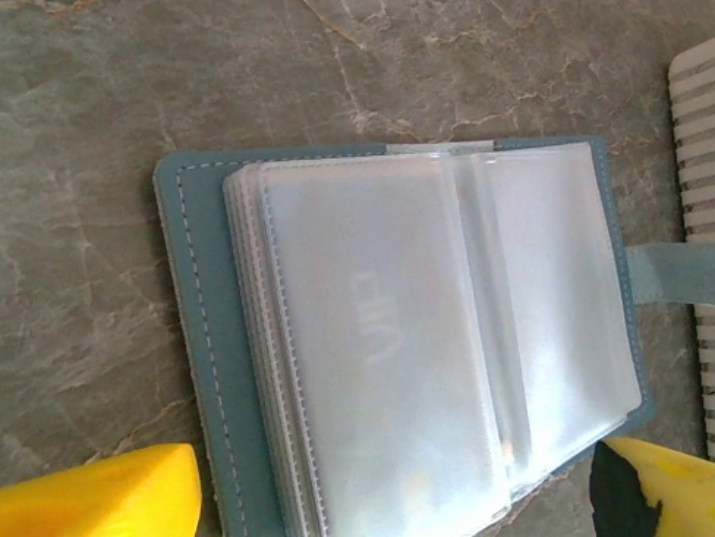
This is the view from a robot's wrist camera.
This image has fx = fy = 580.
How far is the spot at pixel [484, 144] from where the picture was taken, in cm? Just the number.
16.9
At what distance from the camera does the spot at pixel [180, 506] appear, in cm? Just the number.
9.1
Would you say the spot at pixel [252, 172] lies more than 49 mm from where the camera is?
Yes
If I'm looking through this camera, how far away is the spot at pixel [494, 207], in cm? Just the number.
16.1
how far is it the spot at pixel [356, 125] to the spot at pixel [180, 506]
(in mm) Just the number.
97
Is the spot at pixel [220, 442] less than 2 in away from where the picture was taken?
No
